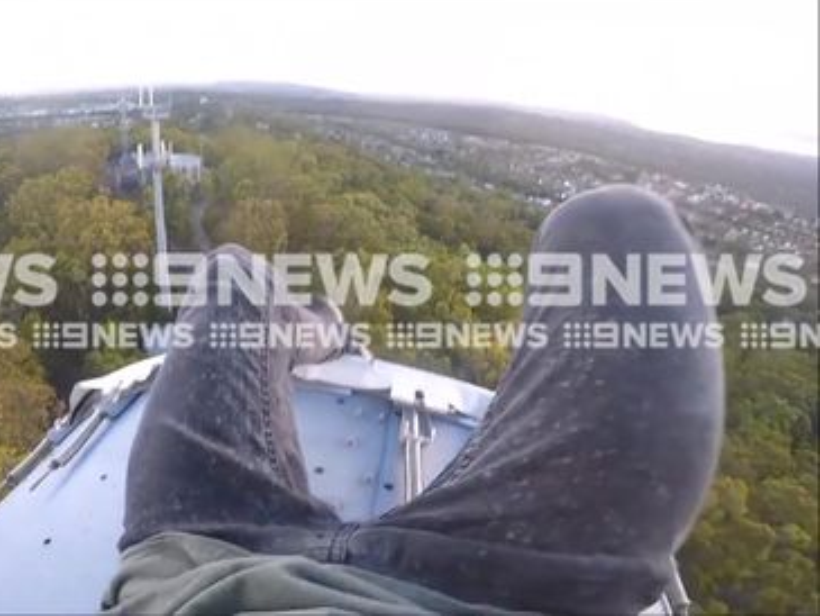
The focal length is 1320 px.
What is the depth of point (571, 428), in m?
1.323
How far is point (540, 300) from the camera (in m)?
1.475
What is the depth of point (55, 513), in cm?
173.2
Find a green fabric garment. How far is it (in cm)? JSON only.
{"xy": [257, 583], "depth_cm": 119.5}
